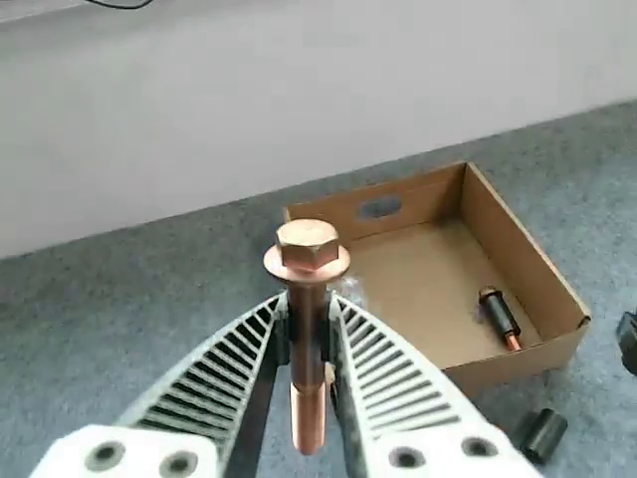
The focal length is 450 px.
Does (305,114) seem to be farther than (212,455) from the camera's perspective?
Yes

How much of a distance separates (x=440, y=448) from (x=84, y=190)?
0.50m

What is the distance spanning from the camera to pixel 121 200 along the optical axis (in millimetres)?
501

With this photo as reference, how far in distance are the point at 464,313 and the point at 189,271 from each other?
10.96 inches

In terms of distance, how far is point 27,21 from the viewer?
366 mm

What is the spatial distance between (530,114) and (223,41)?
37.9cm

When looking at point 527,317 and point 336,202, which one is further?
point 336,202

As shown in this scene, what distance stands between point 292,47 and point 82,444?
420 millimetres

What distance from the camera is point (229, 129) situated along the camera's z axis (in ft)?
1.55

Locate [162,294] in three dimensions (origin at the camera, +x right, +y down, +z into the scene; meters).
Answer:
(-0.158, 0.057, 0.458)

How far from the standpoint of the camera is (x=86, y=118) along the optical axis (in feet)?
1.41

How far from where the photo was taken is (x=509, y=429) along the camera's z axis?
32.0cm

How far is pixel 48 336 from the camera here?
440mm

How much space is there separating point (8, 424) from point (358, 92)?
1.475 feet

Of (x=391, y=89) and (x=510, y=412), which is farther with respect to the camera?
(x=391, y=89)

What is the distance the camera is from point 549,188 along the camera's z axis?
48.6 centimetres

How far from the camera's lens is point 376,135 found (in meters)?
0.52

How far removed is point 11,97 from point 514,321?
1.558 ft

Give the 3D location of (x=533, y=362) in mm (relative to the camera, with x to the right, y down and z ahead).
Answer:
(153, 88, 320)

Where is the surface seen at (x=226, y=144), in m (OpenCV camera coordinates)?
(-0.099, -0.101, 0.485)

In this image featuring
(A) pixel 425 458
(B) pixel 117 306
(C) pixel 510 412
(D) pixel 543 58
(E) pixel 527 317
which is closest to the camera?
(A) pixel 425 458

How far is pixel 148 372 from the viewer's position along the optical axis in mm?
395

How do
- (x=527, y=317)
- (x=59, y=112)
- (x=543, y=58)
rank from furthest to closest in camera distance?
(x=543, y=58)
(x=59, y=112)
(x=527, y=317)
